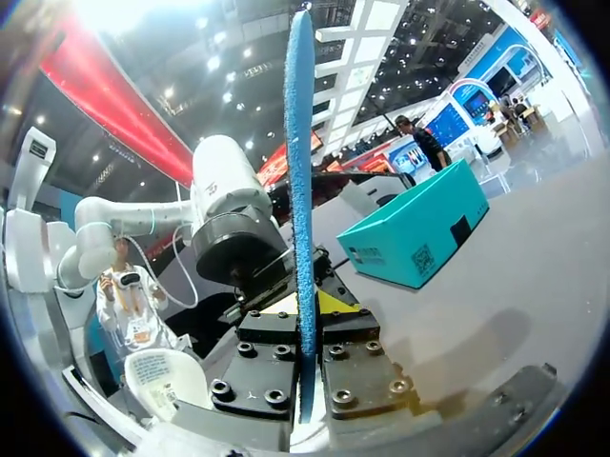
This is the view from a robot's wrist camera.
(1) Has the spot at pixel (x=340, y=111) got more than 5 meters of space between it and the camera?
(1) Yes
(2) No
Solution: (1)
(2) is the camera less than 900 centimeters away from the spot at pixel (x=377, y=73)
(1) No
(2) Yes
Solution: (2)
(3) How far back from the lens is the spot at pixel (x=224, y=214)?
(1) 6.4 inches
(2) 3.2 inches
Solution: (1)
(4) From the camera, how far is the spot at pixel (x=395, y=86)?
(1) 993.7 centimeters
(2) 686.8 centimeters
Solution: (2)
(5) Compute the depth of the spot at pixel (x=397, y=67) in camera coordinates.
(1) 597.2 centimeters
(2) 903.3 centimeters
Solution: (1)
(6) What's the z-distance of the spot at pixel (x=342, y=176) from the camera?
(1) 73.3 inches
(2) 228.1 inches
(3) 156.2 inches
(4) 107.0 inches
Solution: (4)
